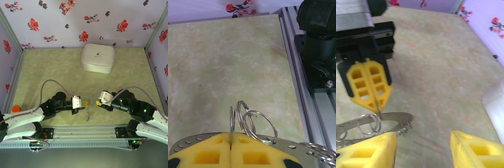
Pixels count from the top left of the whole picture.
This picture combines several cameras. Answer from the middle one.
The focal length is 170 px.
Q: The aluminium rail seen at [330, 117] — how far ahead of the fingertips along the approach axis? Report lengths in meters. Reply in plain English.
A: 0.138 m more.
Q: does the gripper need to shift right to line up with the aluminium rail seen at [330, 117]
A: yes
